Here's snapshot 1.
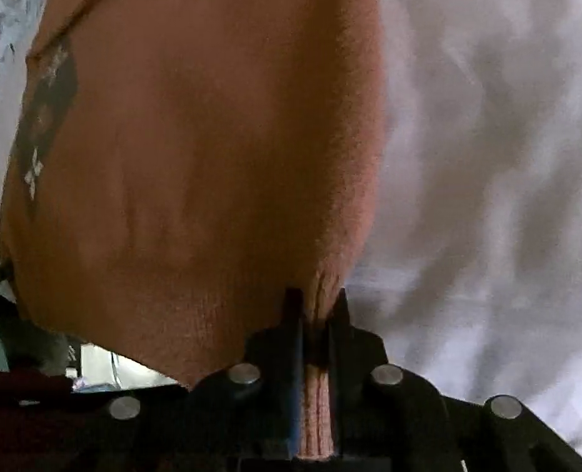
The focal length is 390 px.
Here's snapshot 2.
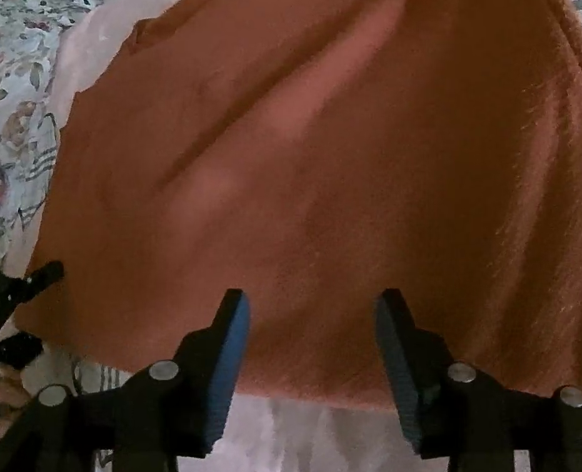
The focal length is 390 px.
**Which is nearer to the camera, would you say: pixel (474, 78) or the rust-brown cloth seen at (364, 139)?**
pixel (474, 78)

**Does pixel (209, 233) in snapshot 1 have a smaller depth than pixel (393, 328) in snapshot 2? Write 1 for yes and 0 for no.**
0

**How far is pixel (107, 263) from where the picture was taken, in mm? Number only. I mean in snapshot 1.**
233

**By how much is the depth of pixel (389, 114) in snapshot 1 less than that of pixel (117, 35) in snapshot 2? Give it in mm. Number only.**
254

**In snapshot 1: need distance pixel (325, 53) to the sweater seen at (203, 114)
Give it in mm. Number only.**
78

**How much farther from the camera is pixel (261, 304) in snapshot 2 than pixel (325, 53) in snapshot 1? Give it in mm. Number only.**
50

